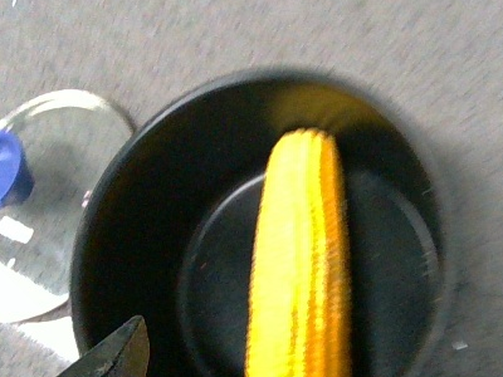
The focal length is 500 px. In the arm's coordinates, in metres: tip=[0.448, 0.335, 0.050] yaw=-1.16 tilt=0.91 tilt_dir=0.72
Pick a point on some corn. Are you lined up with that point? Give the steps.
Corn: at (298, 329)
Where the gripper would land if lowered vertically: (408, 355)
Error right in the image ≈ -0.053 m
Error up in the image ≈ 0.013 m
Image right, in the arm's axes = (cos(yaw), sin(yaw)) = (cos(-1.16), sin(-1.16)) = (0.399, -0.917)
Image up, in the arm's axes = (-sin(yaw), cos(yaw)) = (0.917, 0.399)
Move = error right × image right + error up × image up = -0.053 × (0.399, -0.917) + 0.013 × (0.917, 0.399) = (-0.009, 0.054) m
Goal = tip + move = (0.448, 0.335) + (-0.009, 0.054) = (0.439, 0.389) m
Distance to move = √((-0.009)² + 0.054²) = 0.055 m
Lined up (within 0.02 m)? 0.055 ≥ 0.02, so no
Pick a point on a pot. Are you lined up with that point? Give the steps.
Pot: at (167, 229)
Where the gripper would land if lowered vertically: (408, 355)
Error right in the image ≈ -0.137 m
Error up in the image ≈ 0.072 m
Image right, in the arm's axes = (cos(yaw), sin(yaw)) = (cos(-1.16), sin(-1.16)) = (0.399, -0.917)
Image up, in the arm's axes = (-sin(yaw), cos(yaw)) = (0.917, 0.399)
Move = error right × image right + error up × image up = -0.137 × (0.399, -0.917) + 0.072 × (0.917, 0.399) = (0.011, 0.154) m
Goal = tip + move = (0.448, 0.335) + (0.011, 0.154) = (0.459, 0.489) m
Distance to move = √(0.011² + 0.154²) = 0.154 m
Lined up (within 0.02 m)? 0.154 ≥ 0.02, so no
